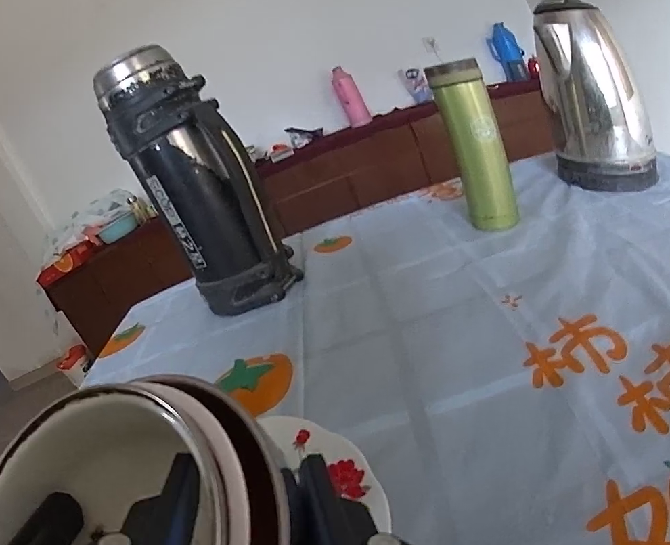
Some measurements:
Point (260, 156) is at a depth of 2.3 meters.
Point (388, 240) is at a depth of 0.5 meters.
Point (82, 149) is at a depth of 2.3 meters.
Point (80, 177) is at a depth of 2.4 meters.
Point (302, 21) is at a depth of 2.1 meters.
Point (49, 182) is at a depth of 2.4 meters.
